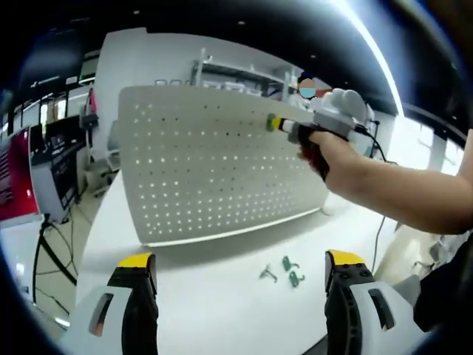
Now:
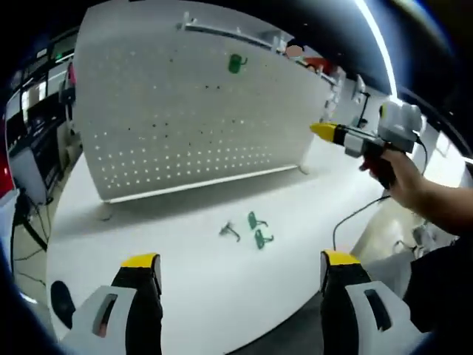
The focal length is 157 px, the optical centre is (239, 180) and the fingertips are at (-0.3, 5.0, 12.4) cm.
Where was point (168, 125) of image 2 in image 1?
[201, 171]
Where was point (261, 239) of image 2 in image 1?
[296, 279]
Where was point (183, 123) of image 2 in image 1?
[214, 169]
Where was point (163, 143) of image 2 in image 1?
[196, 188]
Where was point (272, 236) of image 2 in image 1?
[303, 276]
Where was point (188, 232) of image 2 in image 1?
[229, 276]
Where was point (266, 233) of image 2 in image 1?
[299, 274]
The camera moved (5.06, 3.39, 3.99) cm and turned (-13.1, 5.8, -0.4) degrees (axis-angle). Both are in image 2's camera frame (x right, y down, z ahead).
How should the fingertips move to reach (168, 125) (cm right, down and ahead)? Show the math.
Match in image 1: (201, 171)
Lens distortion: too large to triangulate
Estimated depth ~ 28.0 cm
Right of the camera ~ -14.1 cm
Down from the camera ~ -11.1 cm
Offset = (right, down, depth) - fingertips = (-14.1, -11.1, 28.0) - (-0.3, 5.0, 12.4) = (-13.8, -16.1, 15.6) cm
If I closed now, would that point be between the fingertips? no
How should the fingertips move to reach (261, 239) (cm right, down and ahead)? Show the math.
Match in image 1: (296, 279)
Lens distortion: too large to triangulate
Estimated depth ~ 30.2 cm
Right of the camera ~ 4.7 cm
Down from the camera ~ 11.9 cm
Offset = (right, down, depth) - fingertips = (4.7, 11.9, 30.2) - (-0.3, 5.0, 12.4) = (5.0, 6.9, 17.8) cm
If I closed now, would that point be between the fingertips? no
